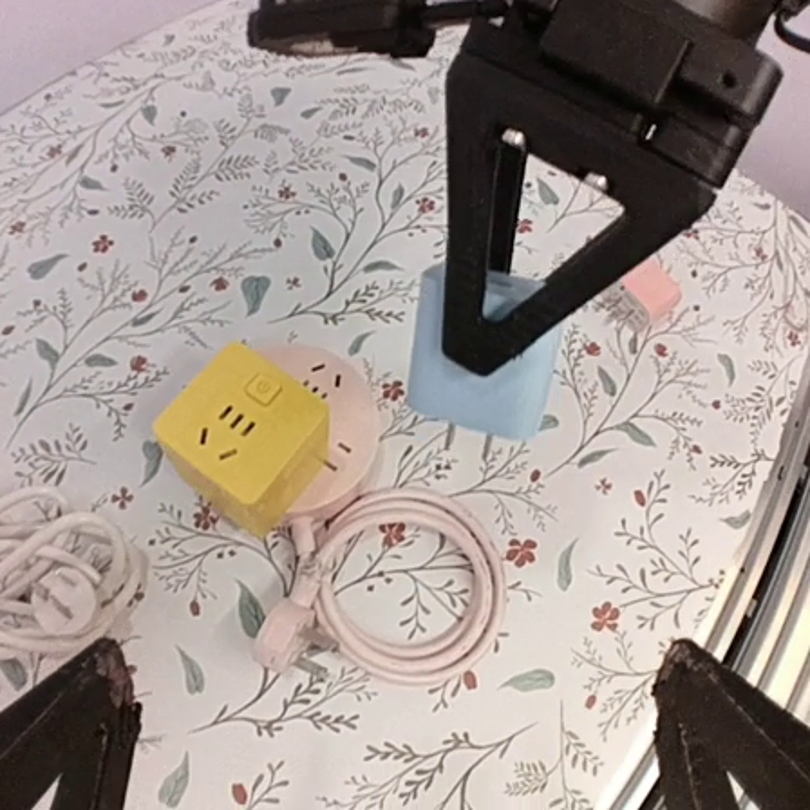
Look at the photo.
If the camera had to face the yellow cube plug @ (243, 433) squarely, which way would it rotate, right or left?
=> left
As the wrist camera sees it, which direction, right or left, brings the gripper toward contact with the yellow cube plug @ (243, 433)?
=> left
